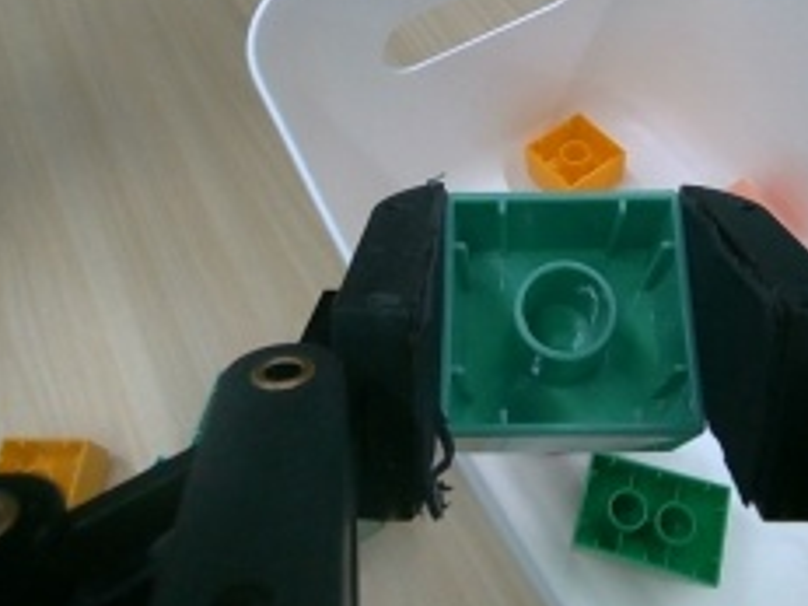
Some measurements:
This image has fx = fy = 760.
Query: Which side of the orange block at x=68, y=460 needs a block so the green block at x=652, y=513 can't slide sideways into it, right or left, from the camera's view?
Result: right
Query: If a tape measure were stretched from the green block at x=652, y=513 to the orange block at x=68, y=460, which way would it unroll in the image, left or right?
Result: left
